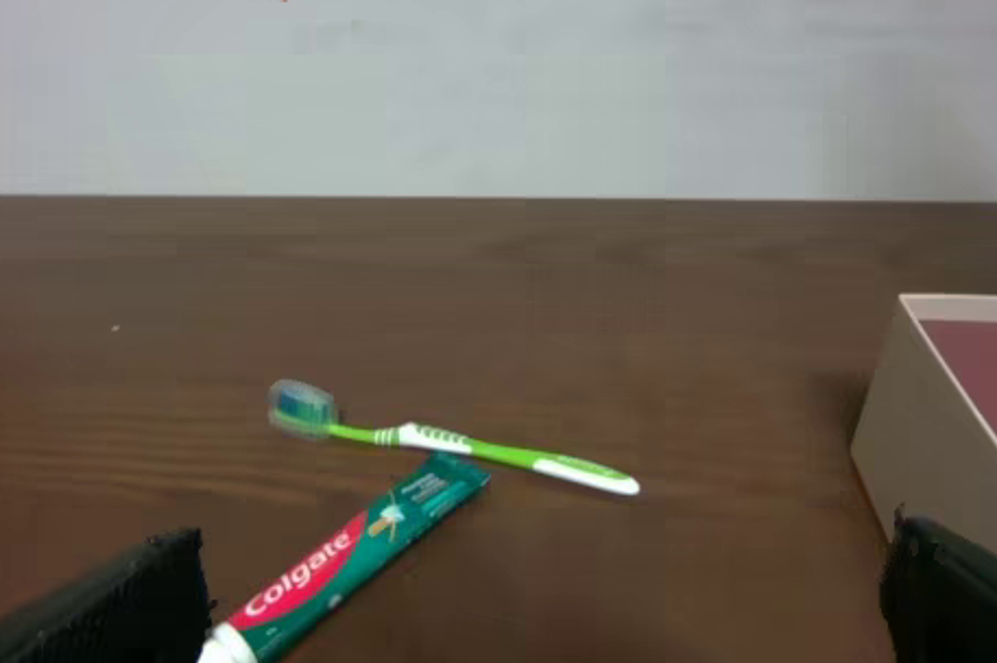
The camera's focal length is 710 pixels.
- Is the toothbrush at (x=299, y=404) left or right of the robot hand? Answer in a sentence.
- Relative to my fingers, the toothbrush at (x=299, y=404) is on my left.
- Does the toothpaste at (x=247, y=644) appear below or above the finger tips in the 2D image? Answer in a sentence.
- In the 2D image, the toothpaste at (x=247, y=644) is below the finger tips.
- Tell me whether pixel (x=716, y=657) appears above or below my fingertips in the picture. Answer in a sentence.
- In the picture, pixel (x=716, y=657) is below the fingertips.
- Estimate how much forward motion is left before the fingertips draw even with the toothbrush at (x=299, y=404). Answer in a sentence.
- The remaining forward travel before the fingers are even with the toothbrush at (x=299, y=404) is 228 millimetres.
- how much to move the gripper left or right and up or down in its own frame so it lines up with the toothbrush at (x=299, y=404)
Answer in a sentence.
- To line the gripper up with the toothbrush at (x=299, y=404) in its own frame, it should move 116 millimetres to the left and 128 millimetres down.
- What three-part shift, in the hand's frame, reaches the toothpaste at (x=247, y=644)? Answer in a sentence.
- In gripper coordinates, the offset from the fingertips to the toothpaste at (x=247, y=644) is 99 millimetres to the left, 141 millimetres down and 98 millimetres forward.
